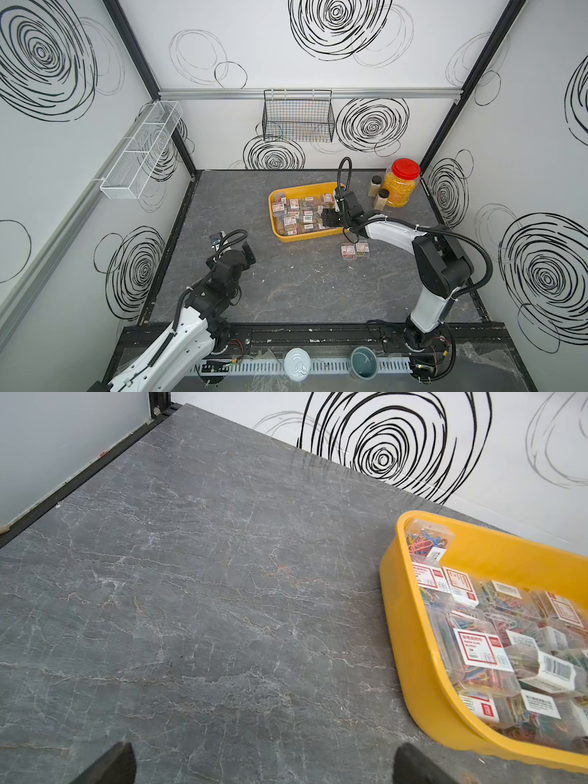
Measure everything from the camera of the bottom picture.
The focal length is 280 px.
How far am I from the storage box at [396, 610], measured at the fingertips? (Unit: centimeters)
23.5 cm
